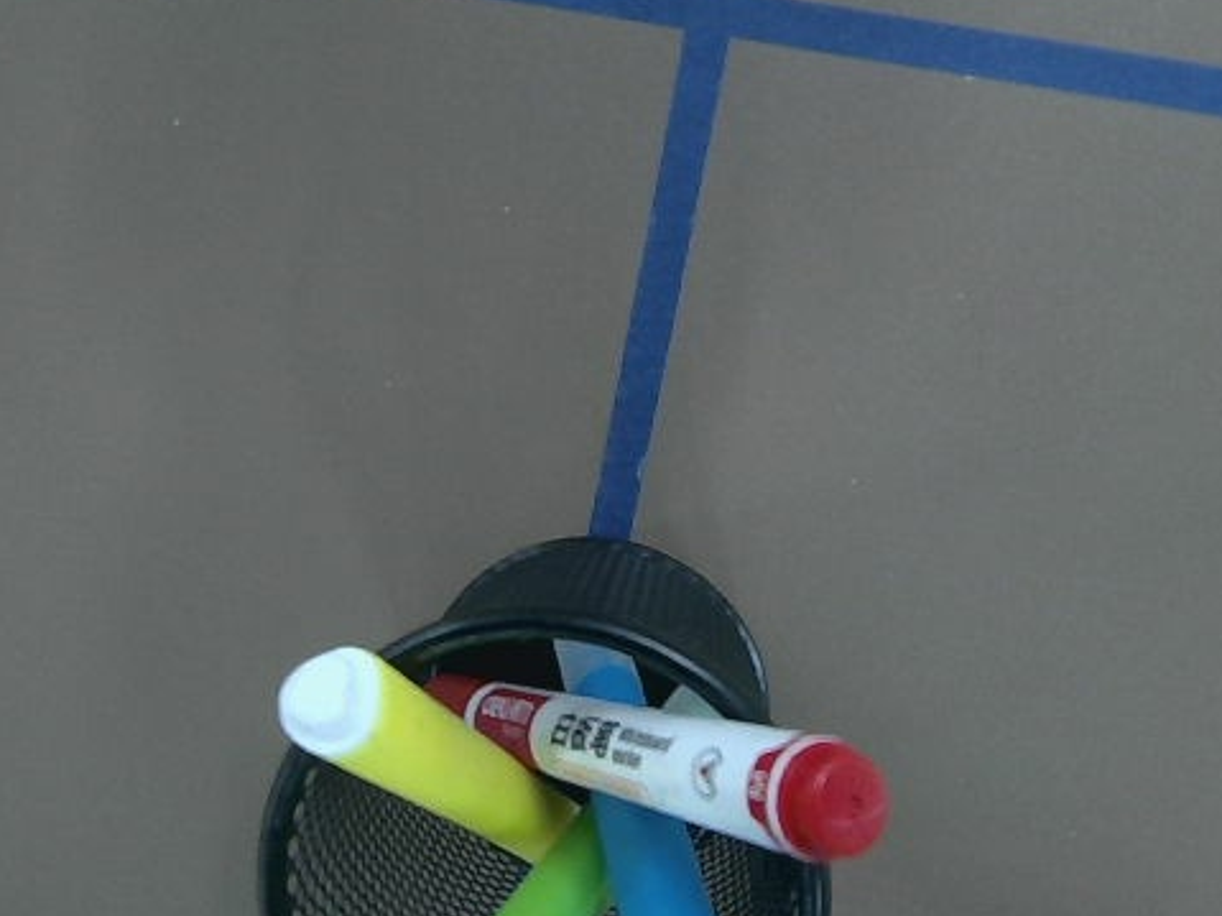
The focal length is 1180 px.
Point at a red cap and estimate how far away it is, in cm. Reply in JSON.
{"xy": [832, 792], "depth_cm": 14.4}
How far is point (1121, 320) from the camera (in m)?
0.258
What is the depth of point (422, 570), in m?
0.279
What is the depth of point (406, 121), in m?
0.268
